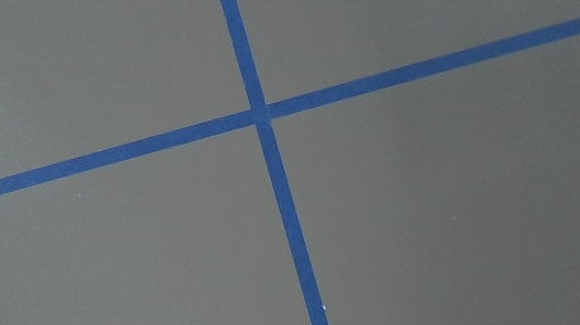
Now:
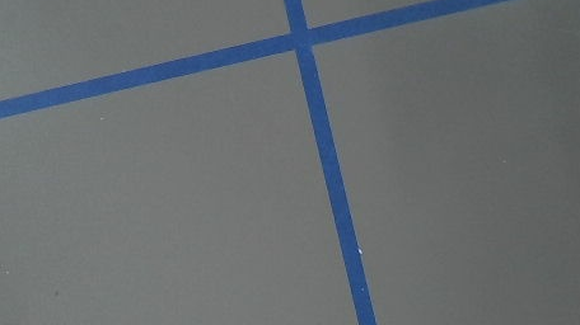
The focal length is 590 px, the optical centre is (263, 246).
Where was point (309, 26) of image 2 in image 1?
[267, 101]
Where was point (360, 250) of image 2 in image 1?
[325, 307]
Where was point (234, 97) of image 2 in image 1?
[201, 169]
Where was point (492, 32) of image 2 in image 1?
[437, 99]
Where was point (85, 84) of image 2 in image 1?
[63, 164]
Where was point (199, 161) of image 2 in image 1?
[170, 230]
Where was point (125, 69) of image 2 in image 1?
[99, 148]
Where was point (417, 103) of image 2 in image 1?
[371, 168]
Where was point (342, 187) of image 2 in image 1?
[305, 248]
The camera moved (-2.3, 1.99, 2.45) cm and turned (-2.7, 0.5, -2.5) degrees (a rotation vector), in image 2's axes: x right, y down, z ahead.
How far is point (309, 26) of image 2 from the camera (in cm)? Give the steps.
Same point in image 1: (267, 101)
Lens distortion: small
Corrected for the turn = (267, 101) rotated by (2.7, -0.5, 2.5) degrees = (269, 71)
Shift in y = 71 - 26 = 45 px
Pixels from centre = 71 - 246 = -175 px
Depth = (focal length × move down - pixels from centre × move ahead) / shift = (590 × 1.99 - (-175) × 2.45) / 45 = (1174.1 - (-428.75)) / 45 = 1602.85 / 45 = 35.6 cm
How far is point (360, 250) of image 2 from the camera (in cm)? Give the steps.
Same point in image 1: (325, 307)
Lens distortion: small
Corrected for the turn = (325, 307) rotated by (2.7, -0.5, 2.5) degrees = (317, 282)
Shift in x = 317 - 360 = -43 px
Pixels from centre = 317 - 263 = 54 px
Depth = (focal length × move right - pixels from centre × move ahead) / shift = (590 × (-2.3) - 54 × 2.45) / (-43) = (-1357 - 132.3) / (-43) = -1489.3 / (-43) = 34.6 cm
